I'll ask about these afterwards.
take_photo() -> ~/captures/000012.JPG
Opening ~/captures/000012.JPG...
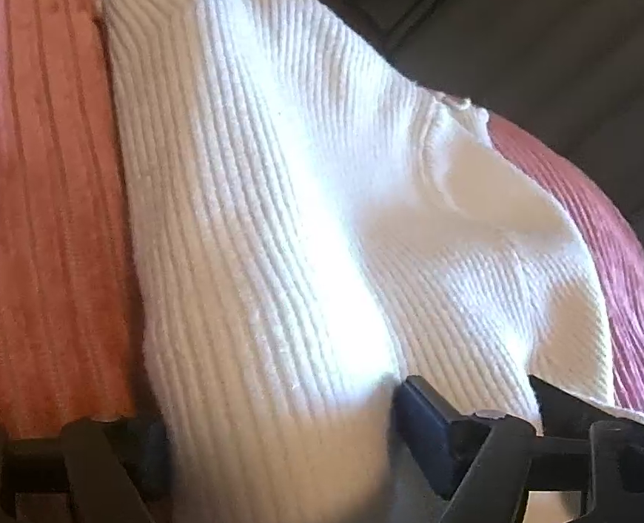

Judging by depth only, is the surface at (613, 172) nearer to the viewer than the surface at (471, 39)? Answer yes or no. Yes
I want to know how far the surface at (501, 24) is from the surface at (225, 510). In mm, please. Approximately 1407 millimeters
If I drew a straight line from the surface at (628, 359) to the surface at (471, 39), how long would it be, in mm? Approximately 1194 millimeters
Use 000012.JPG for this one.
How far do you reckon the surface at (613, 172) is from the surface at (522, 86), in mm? Approximately 317 millimeters
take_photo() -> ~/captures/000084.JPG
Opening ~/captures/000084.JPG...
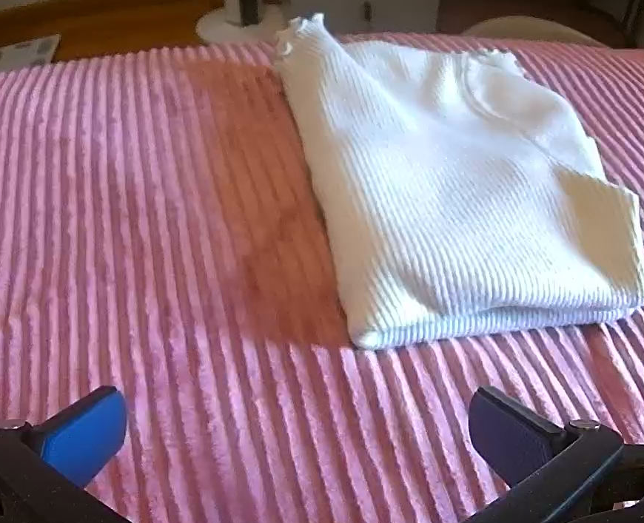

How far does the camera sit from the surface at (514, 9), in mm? Approximately 1650 millimeters
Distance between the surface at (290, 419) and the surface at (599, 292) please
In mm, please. Approximately 197 millimeters
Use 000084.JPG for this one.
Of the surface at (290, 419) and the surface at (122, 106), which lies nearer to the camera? The surface at (290, 419)
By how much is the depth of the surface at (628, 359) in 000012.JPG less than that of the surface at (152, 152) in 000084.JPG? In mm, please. 70 millimeters
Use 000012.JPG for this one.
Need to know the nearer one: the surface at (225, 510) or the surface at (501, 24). The surface at (225, 510)
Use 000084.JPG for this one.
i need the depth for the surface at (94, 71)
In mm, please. Approximately 497 millimeters
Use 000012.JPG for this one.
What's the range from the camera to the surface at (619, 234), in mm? Approximately 445 millimeters
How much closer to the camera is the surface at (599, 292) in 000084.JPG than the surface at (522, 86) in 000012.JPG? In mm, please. 911 millimeters
